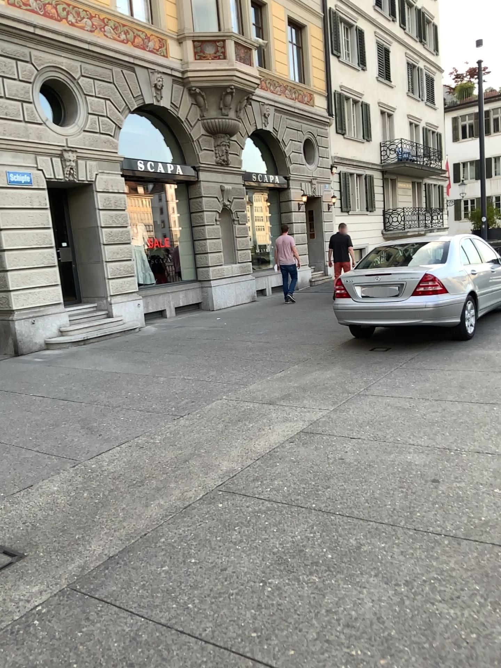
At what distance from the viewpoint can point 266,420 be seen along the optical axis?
4738mm

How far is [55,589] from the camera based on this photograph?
2.57 metres

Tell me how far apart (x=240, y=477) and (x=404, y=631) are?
171cm

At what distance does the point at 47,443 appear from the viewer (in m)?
4.52

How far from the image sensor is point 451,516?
9.35 ft

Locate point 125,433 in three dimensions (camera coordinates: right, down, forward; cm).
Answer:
(-106, 85, 467)

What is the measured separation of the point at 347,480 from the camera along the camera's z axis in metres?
3.42

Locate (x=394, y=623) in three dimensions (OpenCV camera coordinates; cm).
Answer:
(54, 110, 210)

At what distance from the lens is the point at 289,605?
7.46 feet

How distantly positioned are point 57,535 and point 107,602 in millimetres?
830

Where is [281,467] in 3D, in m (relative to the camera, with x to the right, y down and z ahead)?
(0.20, 0.91, 3.73)

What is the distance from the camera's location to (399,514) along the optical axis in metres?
2.93

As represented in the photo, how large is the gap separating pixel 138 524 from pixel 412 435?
2.05 m

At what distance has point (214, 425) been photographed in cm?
472

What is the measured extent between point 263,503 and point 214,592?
2.79 ft

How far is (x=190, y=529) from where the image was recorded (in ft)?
9.83
